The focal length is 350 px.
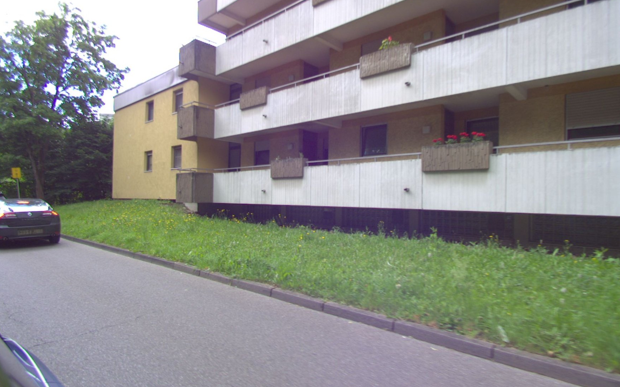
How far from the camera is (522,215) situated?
28.3ft

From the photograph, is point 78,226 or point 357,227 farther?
point 78,226

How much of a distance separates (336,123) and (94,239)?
8.52 meters

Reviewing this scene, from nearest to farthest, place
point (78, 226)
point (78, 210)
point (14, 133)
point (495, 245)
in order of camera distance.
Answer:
point (495, 245) < point (78, 226) < point (78, 210) < point (14, 133)

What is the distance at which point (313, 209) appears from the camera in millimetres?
13652

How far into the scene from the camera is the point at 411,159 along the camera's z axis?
9.08m

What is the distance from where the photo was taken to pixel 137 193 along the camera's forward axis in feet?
67.6

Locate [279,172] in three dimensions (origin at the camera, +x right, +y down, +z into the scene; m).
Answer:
(-1.07, -0.73, 12.42)

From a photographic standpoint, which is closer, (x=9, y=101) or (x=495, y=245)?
(x=495, y=245)

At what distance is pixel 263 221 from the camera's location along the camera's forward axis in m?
15.4

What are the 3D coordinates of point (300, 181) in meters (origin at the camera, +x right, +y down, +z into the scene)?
(-0.32, -0.38, 11.77)

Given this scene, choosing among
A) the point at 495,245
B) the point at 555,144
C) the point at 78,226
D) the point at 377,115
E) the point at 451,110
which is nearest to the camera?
the point at 495,245

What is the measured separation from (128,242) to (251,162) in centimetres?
738

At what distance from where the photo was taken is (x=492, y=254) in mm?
6479

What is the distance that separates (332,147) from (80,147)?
2046 cm

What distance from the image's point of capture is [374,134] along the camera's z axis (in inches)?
554

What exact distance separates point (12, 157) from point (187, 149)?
53.9ft

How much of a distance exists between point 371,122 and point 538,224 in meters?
5.57

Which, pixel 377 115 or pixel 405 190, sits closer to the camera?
pixel 405 190

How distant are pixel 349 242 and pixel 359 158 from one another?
167 inches

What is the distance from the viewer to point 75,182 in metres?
25.9

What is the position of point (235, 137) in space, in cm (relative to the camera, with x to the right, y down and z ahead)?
(-339, -248, 1616)

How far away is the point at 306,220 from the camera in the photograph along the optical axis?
13.8m
